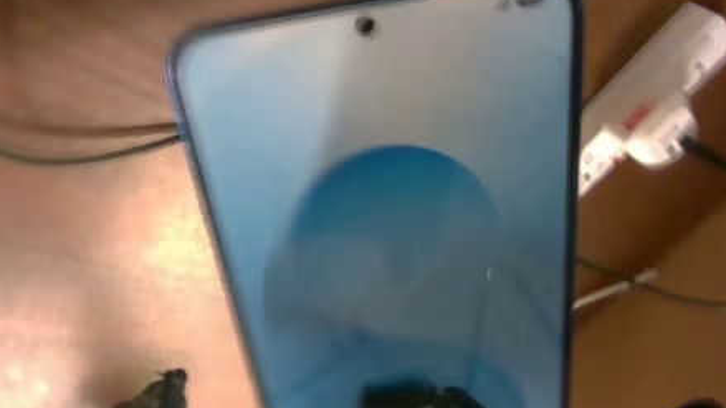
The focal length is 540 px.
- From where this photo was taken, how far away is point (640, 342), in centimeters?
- Approximately 73.8cm
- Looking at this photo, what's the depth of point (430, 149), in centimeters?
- Approximately 10.5cm
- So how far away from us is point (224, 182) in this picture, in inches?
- Approximately 4.0in
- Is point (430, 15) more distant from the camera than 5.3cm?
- Yes
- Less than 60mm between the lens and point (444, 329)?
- No
